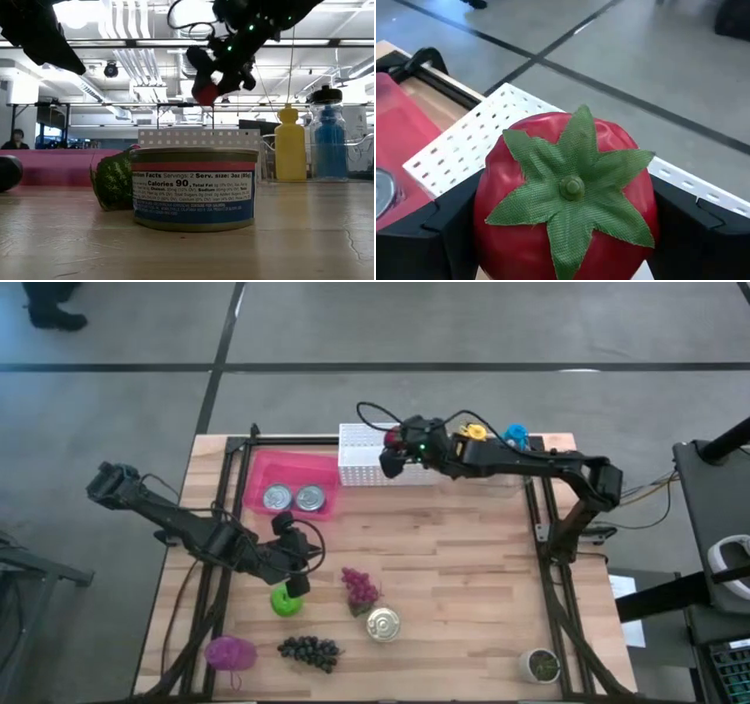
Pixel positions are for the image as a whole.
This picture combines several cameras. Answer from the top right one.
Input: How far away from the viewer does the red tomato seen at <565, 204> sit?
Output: That's 0.07 metres.
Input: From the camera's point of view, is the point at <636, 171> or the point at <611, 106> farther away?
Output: The point at <611, 106> lies farther out.
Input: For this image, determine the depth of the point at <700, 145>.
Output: Around 1.51 metres.
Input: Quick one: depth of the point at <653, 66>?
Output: Its depth is about 1.95 metres.
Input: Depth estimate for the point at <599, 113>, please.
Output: I'd estimate 1.65 metres.
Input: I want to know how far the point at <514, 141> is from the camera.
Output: The camera is 0.07 metres from the point at <514, 141>.
